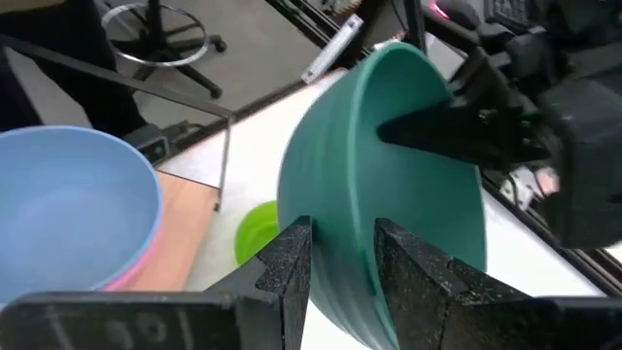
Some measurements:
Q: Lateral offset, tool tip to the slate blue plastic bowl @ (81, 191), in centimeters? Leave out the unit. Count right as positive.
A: -22.2
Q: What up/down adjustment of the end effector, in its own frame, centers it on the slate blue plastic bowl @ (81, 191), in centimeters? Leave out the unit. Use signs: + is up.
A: -5.6
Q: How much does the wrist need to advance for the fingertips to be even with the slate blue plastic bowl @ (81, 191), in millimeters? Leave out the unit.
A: 164
